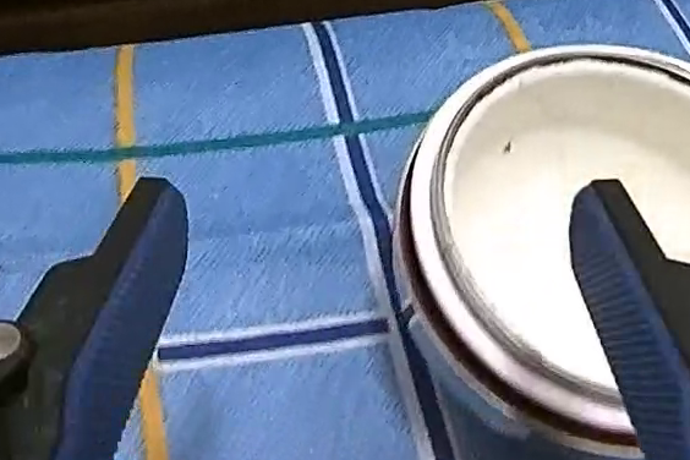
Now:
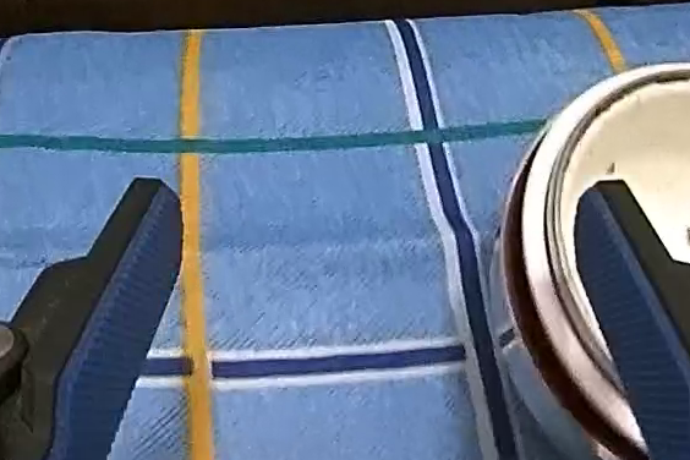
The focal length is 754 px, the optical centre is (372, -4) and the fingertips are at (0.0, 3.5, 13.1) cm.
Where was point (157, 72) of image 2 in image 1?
[93, 87]
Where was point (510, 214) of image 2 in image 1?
[403, 192]
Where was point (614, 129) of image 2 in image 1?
[508, 109]
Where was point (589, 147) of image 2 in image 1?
[476, 126]
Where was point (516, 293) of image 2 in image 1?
[410, 264]
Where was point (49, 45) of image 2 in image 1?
out of view
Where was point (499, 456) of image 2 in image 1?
[425, 420]
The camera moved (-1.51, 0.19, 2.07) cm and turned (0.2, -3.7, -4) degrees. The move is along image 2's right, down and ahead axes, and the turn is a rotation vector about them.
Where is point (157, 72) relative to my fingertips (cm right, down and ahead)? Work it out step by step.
Same point in image 1: (93, 87)
Lens distortion: too large to triangulate
Depth ≈ 26.6 cm
Right of the camera ≈ -7.8 cm
Down from the camera ≈ 2.8 cm
Offset = (right, down, depth) − fingertips = (-7.8, 2.8, 26.6) − (0.0, 3.5, 13.1) = (-7.8, -0.7, 13.5) cm
Would the fingertips close on that exact spot? no
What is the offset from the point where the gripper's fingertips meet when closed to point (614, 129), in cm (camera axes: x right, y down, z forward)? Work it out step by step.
Same point in image 1: (508, 109)
Lens distortion: too large to triangulate
Depth ≈ 18.4 cm
Right of the camera ≈ 6.2 cm
Down from the camera ≈ 3.4 cm
Offset = (right, down, depth) − fingertips = (6.2, 3.4, 18.4) − (0.0, 3.5, 13.1) = (6.2, -0.1, 5.3) cm
Would the fingertips close on that exact spot? no
